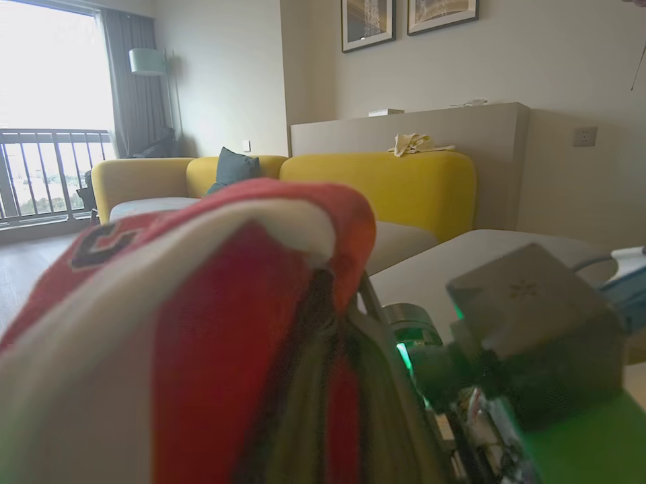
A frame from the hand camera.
Depth of the spot at [343, 17] from the viewer in meters? Round it. Digits only. 2.1
Quick one: depth of the spot at [182, 29] in meters? Round it. Digits only. 2.8
Let me know whether the spot at [145, 191] is farther from the camera than 1 m. Yes or no? Yes
Is the separation between the spot at [223, 128] and the camera under 6 m? Yes or no? Yes
Would you say the spot at [275, 161] lies more than 1 m from where the camera is? Yes or no? Yes
What's the distance between the spot at [331, 140] and the spot at [343, 17] in meters? Round it. Digits only. 0.8
please estimate depth for the spot at [331, 140]
Give it in meters. Round it. Digits only. 2.0
Depth estimate for the spot at [295, 70], please. Give it in meters. Round it. Digits only. 2.3
